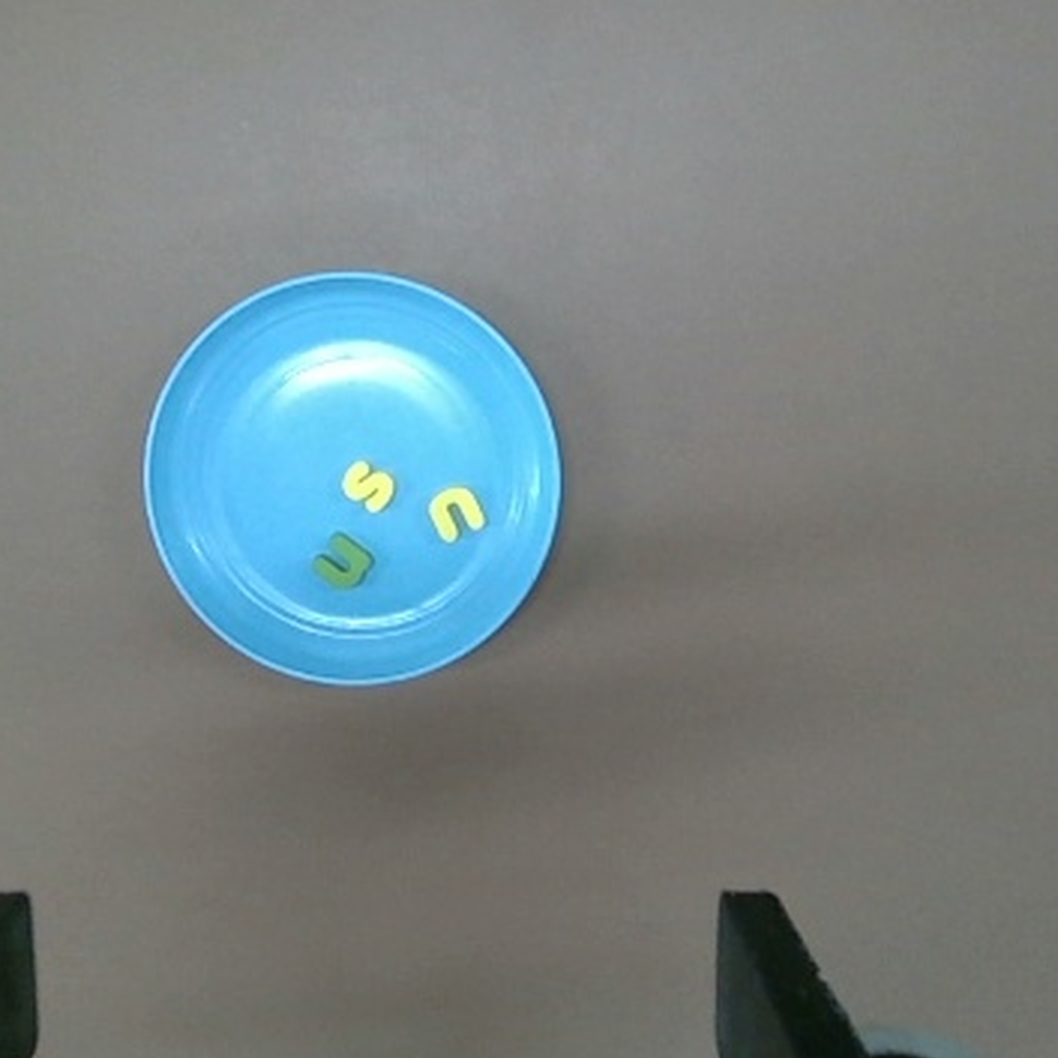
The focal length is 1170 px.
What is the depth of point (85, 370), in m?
0.575
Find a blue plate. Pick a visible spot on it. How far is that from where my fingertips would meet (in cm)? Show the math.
Where the fingertips would meet: at (380, 916), depth ≈ 16.4 cm
Blue plate: at (235, 609), depth ≈ 57.0 cm
Forward = object depth − fingertip depth = 57.0 − 16.4 = 40.6 cm
Right of the fingertips ≈ -9.6 cm
Down from the fingertips ≈ 0.3 cm
Total distance = √(forward² + right² + down²) = √(40.6² + (-9.6)² + 0.3²) = 41.7 cm
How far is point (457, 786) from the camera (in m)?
0.595
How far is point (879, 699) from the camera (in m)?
0.581
